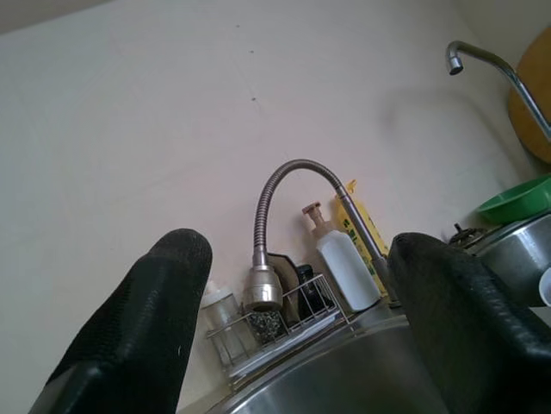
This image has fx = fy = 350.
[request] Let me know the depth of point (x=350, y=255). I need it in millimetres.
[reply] 569 millimetres
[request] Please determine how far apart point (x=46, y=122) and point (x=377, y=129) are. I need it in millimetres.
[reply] 645 millimetres
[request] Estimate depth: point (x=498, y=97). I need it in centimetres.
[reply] 82.5 centimetres
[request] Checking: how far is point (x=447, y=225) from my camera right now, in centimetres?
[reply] 69.9 centimetres
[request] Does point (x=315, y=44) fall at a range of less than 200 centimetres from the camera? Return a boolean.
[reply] true
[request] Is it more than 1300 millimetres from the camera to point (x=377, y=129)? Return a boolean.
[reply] false
